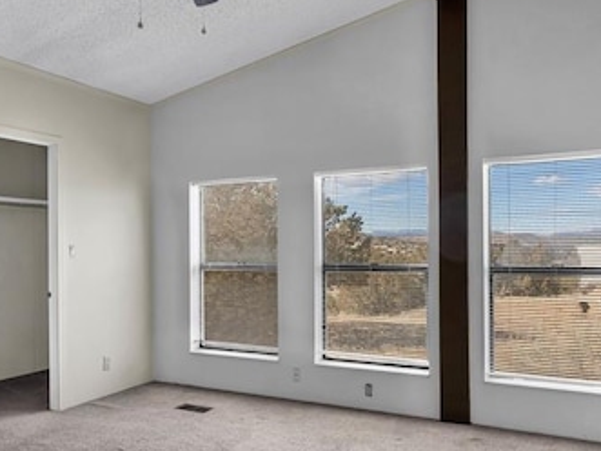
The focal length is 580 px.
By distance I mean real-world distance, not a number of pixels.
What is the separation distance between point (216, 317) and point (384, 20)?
2.98 metres

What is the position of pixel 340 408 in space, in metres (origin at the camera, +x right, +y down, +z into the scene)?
(0.33, 1.49, 4.73)

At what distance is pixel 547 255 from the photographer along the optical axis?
415cm

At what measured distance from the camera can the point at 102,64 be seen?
4.73 meters

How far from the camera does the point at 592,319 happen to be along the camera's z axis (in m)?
4.03

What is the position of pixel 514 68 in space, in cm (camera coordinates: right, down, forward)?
(152, -111, 419)

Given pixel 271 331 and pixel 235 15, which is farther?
pixel 271 331

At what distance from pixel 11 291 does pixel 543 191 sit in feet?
16.4

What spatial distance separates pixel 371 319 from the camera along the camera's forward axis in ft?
15.6

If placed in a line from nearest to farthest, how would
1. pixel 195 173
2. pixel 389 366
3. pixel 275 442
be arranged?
pixel 275 442 → pixel 389 366 → pixel 195 173

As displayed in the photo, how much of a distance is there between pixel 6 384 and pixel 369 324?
3555 mm

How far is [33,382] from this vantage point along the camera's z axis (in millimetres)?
5637

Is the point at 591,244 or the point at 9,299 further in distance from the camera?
the point at 9,299

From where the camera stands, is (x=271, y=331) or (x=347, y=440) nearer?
(x=347, y=440)

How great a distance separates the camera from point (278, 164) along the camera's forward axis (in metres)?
5.08

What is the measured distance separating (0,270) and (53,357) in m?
1.49

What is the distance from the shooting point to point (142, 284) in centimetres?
560

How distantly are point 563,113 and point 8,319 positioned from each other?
5321 millimetres

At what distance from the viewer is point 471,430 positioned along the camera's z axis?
13.6 ft

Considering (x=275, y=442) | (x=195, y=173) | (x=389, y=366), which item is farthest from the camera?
(x=195, y=173)

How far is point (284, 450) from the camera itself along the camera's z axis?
12.4 feet

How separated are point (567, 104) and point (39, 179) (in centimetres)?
498

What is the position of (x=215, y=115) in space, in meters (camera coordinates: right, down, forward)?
(-0.79, -1.01, 5.41)
